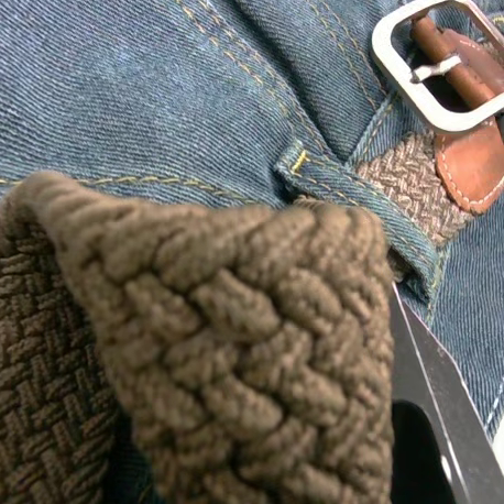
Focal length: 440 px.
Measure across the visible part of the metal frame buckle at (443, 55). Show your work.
Actual span: about 4.3 cm
Opposite edges: (402, 7), (494, 113)
Span in the image = sqrt((494 - 402)^2 + (113 - 7)^2) = 140 px
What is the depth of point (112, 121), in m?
0.09
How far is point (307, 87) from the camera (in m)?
0.12
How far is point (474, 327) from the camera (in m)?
0.12
